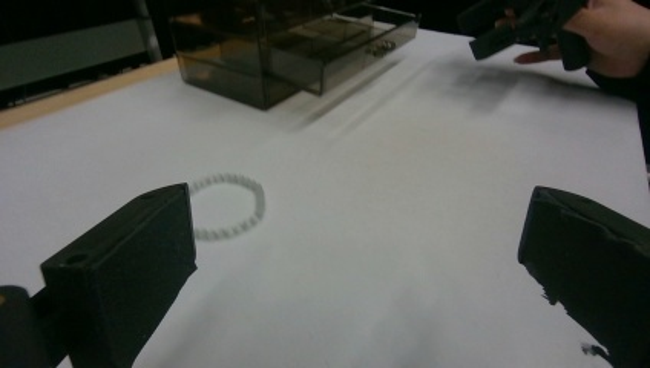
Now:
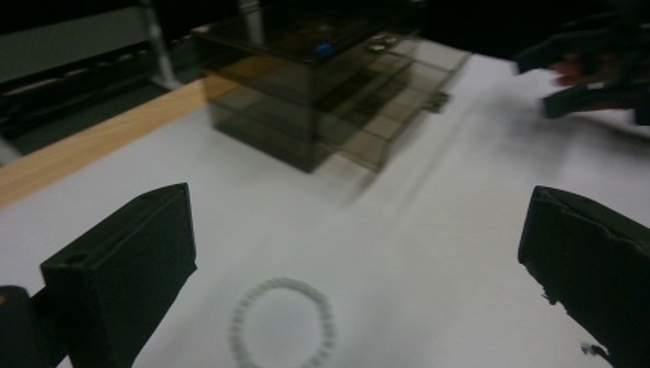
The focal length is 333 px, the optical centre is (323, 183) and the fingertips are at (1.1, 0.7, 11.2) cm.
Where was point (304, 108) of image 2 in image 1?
[254, 43]
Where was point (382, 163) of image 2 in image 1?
[323, 88]
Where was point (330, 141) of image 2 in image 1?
[280, 76]
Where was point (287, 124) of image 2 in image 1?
[243, 64]
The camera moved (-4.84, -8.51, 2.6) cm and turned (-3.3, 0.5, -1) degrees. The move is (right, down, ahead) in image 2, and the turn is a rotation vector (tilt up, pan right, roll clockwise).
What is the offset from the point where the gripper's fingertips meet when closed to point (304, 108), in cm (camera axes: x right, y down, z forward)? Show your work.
Same point in image 1: (254, 43)
Lens distortion: small
Without the rotation = (254, 43) rotated by (3.3, -0.5, 1) degrees = (252, 18)
Parallax in y = 18 - 108 = -90 px
Pixels from centre = 18 - 183 = -165 px
Depth = (focal length * move down - pixels from centre * move ahead) / parallax = (333 * (-8.51) - (-165) * 2.6) / (-90) = (-2833.83 - (-429)) / (-90) = -2404.83 / (-90) = 26.7 cm
Right of the camera = (x - centre x) * depth / focal length = (304 - 323) * 26.7 / 333 = -1.5 cm
Down from the camera = (y - centre y) * depth / focal length = (108 - 183) * 26.7 / 333 = -6.0 cm
From the fingertips = (right, down, depth) - fingertips = (-1.5, -6.0, 26.7) - (1.1, 0.7, 11.2) = (-2.6, -6.7, 15.5) cm
Between the fingers? no
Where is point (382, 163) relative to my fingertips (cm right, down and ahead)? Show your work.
Same point in image 1: (323, 88)
Lens distortion: small
Without the rotation = (323, 88) rotated by (3.3, -0.5, 1) degrees = (322, 67)
Parallax in y = 67 - 163 = -96 px
Pixels from centre = 67 - 183 = -116 px
Depth = (focal length * move down - pixels from centre * move ahead) / parallax = (333 * (-8.51) - (-116) * 2.6) / (-96) = (-2833.83 - (-301.6)) / (-96) = -2532.23 / (-96) = 26.4 cm
Right of the camera = (x - centre x) * depth / focal length = (382 - 323) * 26.4 / 333 = 4.7 cm
Down from the camera = (y - centre y) * depth / focal length = (163 - 183) * 26.4 / 333 = -1.6 cm
From the fingertips = (right, down, depth) - fingertips = (4.7, -1.6, 26.4) - (1.1, 0.7, 11.2) = (3.6, -2.3, 15.2) cm
Between the fingers? no
